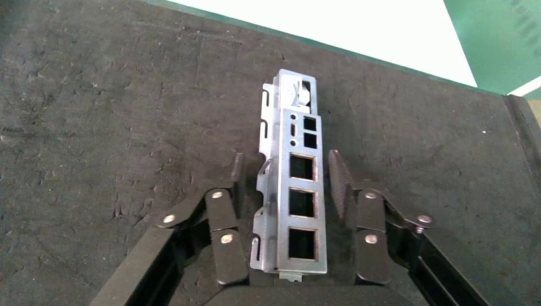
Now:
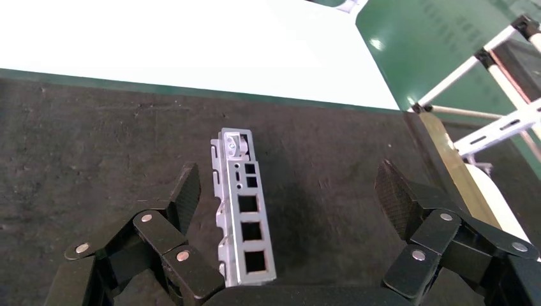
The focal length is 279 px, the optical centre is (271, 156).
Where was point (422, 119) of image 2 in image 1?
[531, 107]
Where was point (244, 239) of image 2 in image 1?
[291, 212]
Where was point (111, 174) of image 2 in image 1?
[138, 102]
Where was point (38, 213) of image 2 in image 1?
[44, 131]
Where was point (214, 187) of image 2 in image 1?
[259, 141]
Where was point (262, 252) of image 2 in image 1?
[312, 233]
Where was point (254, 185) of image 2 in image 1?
[313, 145]
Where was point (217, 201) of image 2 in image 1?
[261, 159]
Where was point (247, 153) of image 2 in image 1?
[307, 104]
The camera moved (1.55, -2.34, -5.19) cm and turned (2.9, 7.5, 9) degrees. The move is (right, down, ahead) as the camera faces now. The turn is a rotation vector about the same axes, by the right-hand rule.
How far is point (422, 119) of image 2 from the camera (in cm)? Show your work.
In image 1: (531, 107)
Lens distortion: small
With the camera's turn undone = (531, 107) rotated by (-2.9, -7.5, -9) degrees = (460, 93)
Shift in x = 460 - 422 = 38 px
Pixels from centre = 460 - 271 = 189 px
Depth = (focal length · move right - pixels from centre · move ahead) / shift = (279 · 1.55 - 189 · (-5.19)) / 38 = (432.45 - (-980.91)) / 38 = 1413.36 / 38 = 37.2 cm
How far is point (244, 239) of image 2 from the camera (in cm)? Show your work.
In image 1: (291, 212)
Lens distortion: small
With the camera's turn undone = (291, 212) rotated by (-2.9, -7.5, -9) degrees = (264, 226)
Shift in x = 264 - 244 = 20 px
Pixels from centre = 264 - 271 = -7 px
Depth = (focal length · move right - pixels from centre · move ahead) / shift = (279 · 1.55 - (-7) · (-5.19)) / 20 = (432.45 - 36.33) / 20 = 396.12 / 20 = 19.8 cm
